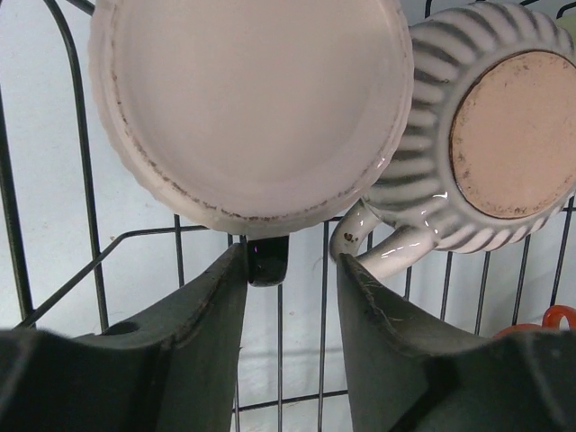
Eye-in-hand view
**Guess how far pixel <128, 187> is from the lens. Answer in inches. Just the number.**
8.3

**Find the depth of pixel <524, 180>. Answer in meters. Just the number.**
0.137

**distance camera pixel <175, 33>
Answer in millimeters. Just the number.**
88

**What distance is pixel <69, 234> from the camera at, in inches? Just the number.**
8.3

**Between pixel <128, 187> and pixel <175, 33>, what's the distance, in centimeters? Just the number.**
14.0

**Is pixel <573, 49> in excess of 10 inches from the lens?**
No

